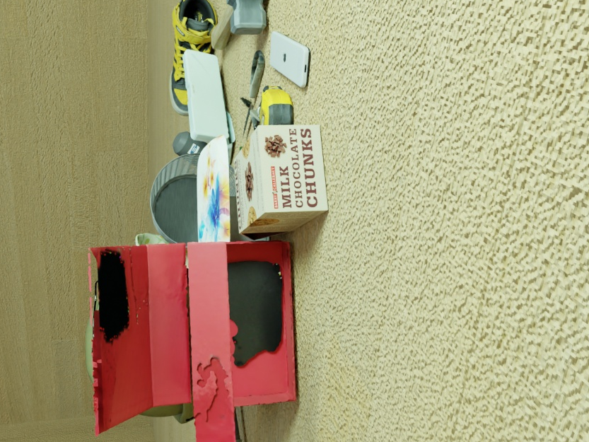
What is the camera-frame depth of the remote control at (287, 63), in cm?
79.3
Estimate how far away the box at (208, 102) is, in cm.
117.9
